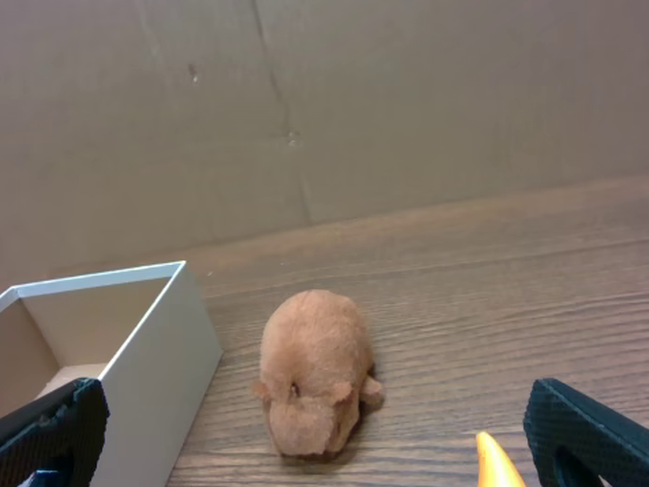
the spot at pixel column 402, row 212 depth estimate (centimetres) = 61.8
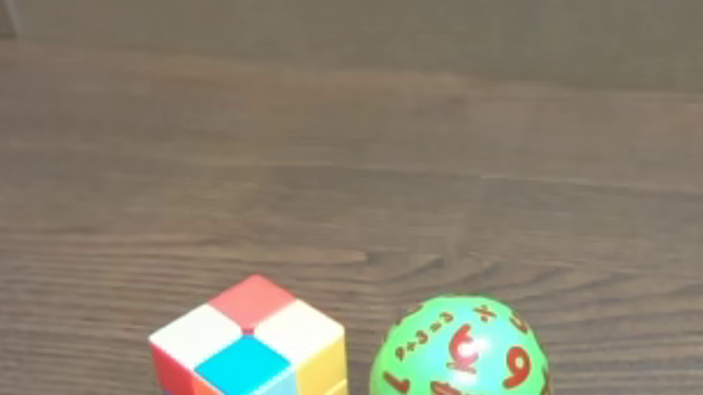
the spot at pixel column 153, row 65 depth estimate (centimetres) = 63.0
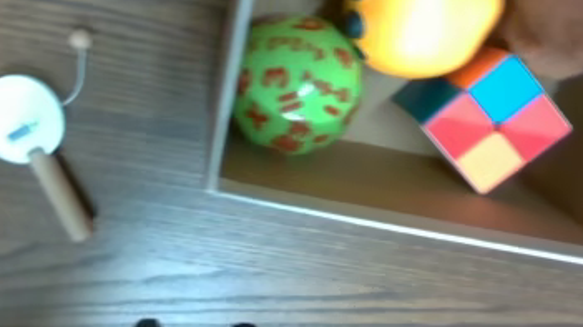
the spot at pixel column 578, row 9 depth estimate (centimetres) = 22.6
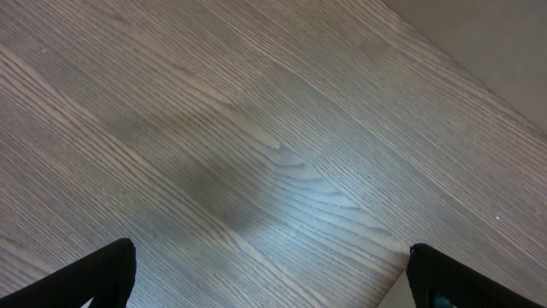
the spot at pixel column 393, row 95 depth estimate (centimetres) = 38.6
